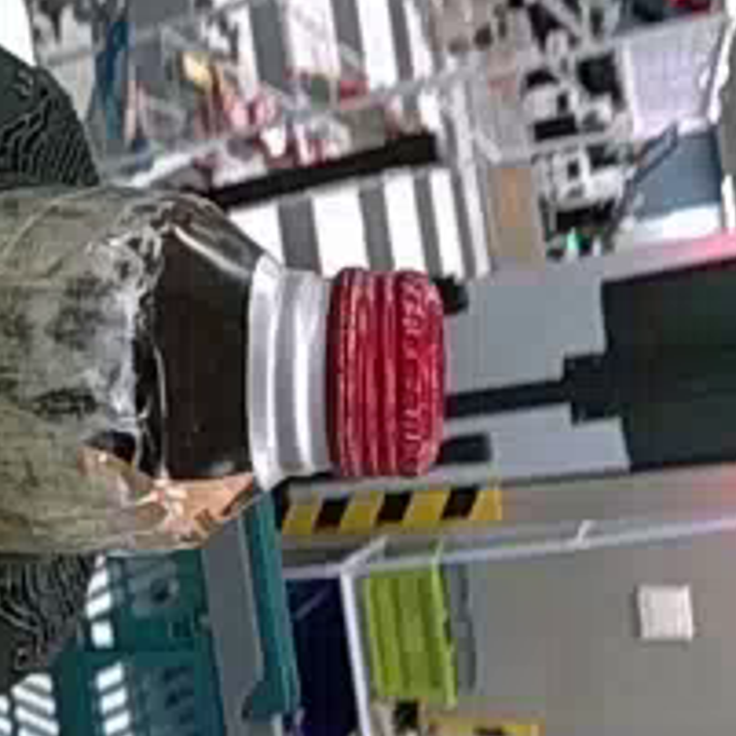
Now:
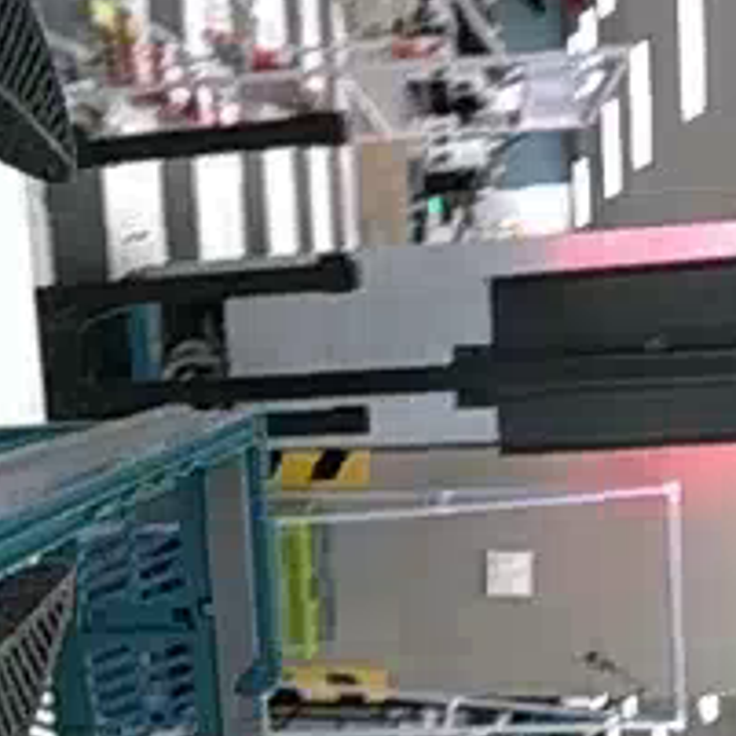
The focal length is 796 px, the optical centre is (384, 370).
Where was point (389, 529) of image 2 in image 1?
[529, 567]
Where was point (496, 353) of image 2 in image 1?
[612, 361]
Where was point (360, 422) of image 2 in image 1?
[481, 452]
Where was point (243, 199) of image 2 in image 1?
[366, 246]
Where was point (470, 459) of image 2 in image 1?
[615, 488]
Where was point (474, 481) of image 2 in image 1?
[620, 512]
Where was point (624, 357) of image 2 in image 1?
out of view
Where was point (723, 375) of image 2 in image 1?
out of view
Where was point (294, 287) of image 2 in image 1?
hidden
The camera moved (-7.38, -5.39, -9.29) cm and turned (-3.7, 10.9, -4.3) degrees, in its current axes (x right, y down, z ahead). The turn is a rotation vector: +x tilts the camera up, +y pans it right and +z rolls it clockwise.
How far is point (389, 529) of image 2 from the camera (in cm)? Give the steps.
In image 1: (529, 567)
Lens distortion: small
With the camera's turn undone = (529, 567) rotated by (3.7, -10.9, 4.3) degrees = (362, 515)
Shift in x = 362 - 389 = -27 px
Pixels from centre = 362 - 384 = -22 px
Depth = (focal length * move right - pixels from centre * move ahead) / shift = (796 * (-7.38) - (-22) * (-9.29)) / (-27) = (-5874.48 - 204.38) / (-27) = -6078.86 / (-27) = 225.1 cm
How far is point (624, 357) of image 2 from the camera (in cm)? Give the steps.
In image 1: out of view, so can't triangulate
Estimated depth: about 135.3 cm
